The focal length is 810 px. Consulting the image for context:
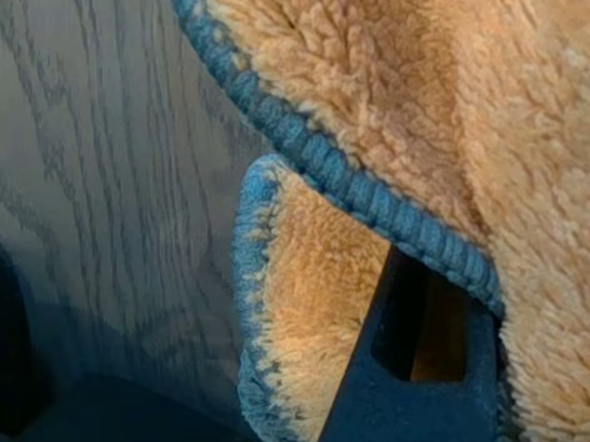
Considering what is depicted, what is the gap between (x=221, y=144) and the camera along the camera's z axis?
487 mm

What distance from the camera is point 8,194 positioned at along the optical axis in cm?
54.0

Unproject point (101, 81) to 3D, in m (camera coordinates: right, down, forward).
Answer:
(-0.106, -0.081, 0.486)

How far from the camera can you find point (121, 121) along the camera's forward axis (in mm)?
496

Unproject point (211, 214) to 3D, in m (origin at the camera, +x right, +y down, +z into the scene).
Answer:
(-0.048, -0.006, 0.514)

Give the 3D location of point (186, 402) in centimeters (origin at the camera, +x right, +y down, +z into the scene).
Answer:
(-7.0, 12.2, 59.0)

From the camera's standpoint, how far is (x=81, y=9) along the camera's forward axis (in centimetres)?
46.6

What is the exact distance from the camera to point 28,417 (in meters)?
0.600

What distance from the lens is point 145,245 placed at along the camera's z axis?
0.536 metres

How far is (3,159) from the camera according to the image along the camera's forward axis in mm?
528

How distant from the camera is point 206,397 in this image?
584mm

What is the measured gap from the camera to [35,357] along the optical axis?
60.3 cm
